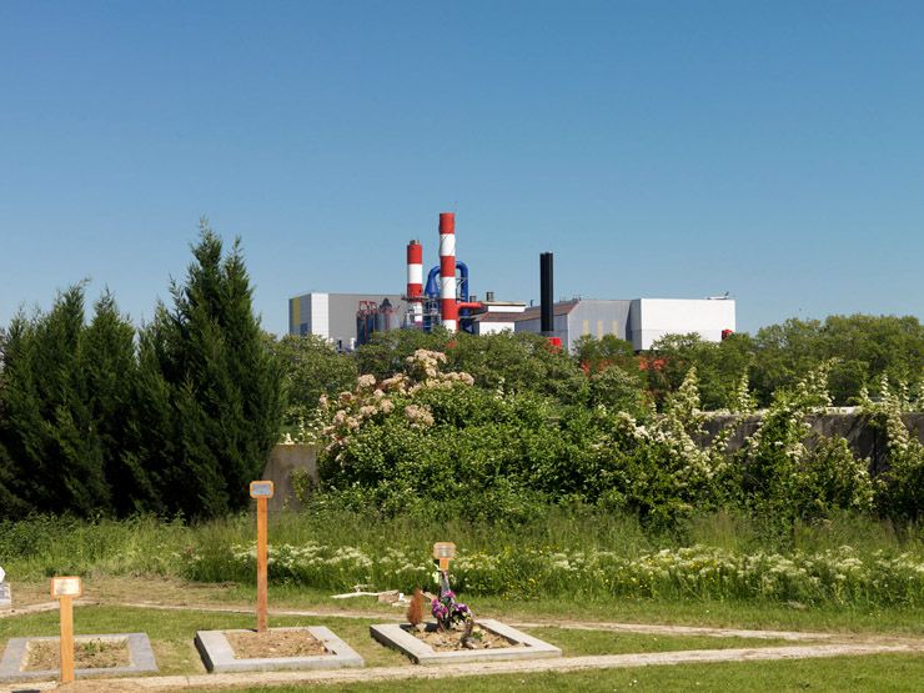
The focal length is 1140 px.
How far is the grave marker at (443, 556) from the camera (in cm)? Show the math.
Opposite edges: (444, 541), (444, 571)
True span across the view ≈ 24.8 cm
Span in the image = 571 − 541 = 30 px
Depth = focal length × true span / span in the image = 1140 × 24.8 / 30 = 942.4 cm
